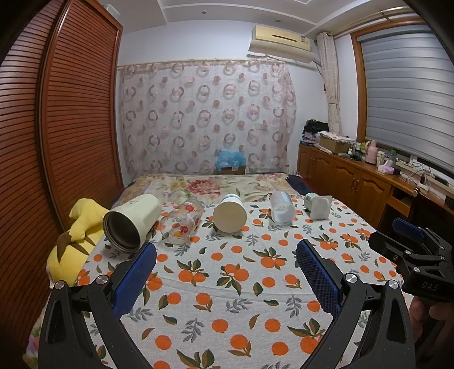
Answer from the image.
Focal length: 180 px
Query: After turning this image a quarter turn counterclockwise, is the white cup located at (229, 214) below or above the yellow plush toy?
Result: Above.
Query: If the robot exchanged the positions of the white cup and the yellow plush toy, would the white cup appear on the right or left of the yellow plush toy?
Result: Left.
